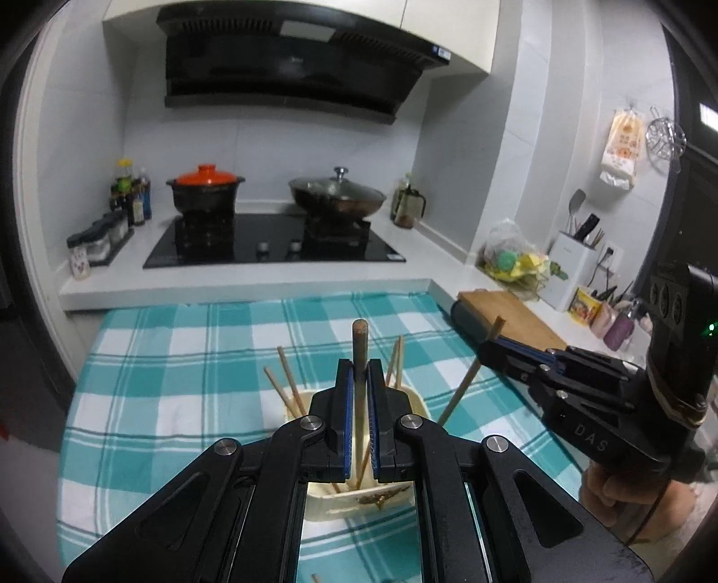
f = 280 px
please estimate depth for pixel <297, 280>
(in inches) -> 25.0 inches.
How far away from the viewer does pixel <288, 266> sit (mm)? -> 684 millimetres.
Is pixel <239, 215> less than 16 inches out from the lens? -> Nope.
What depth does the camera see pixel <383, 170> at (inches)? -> 44.9 inches.
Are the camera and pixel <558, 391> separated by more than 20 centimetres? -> Nope.
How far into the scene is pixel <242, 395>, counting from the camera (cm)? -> 40.1 centimetres.
